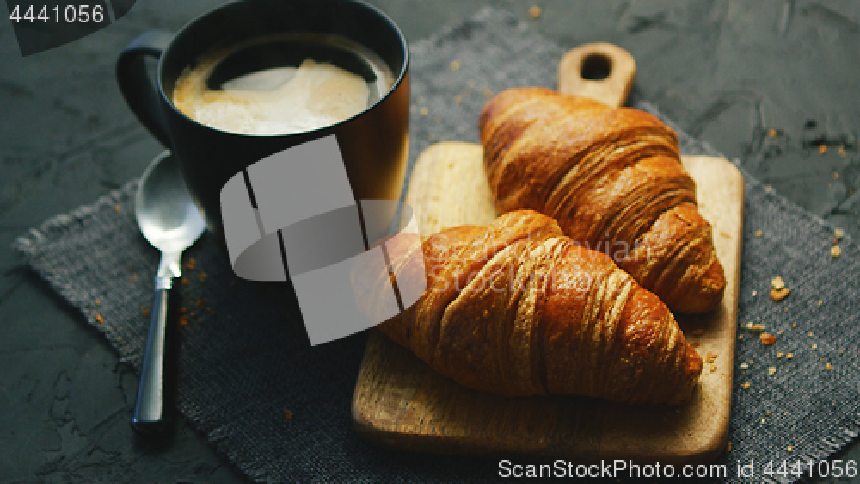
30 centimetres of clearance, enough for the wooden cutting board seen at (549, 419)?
yes
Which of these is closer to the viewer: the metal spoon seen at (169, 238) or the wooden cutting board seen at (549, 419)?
wooden cutting board
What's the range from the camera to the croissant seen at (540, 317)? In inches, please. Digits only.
15.8
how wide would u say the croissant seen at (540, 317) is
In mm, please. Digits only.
63
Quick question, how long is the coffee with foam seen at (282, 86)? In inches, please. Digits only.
3.4
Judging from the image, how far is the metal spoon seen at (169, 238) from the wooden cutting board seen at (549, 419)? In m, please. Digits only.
0.184
